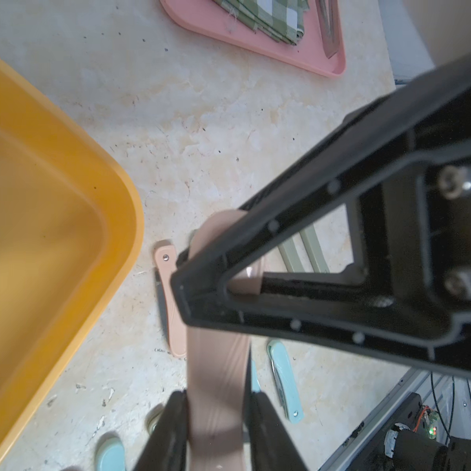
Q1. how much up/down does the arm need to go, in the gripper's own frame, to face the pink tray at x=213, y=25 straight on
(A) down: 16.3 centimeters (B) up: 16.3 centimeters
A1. B

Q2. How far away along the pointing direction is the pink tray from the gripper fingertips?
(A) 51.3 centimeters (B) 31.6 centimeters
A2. B

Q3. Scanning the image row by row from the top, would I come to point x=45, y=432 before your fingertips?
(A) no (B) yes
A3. A

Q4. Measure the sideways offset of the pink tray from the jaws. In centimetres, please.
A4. Right: 0.7 centimeters

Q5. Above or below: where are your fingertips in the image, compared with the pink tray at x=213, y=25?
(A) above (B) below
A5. B

